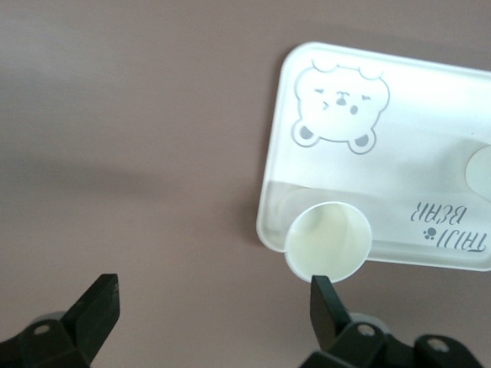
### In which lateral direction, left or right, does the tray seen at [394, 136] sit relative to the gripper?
Right

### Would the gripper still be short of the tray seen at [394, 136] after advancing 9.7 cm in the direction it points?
Yes

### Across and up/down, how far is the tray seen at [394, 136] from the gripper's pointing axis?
Right by 18.3 cm and up by 8.1 cm

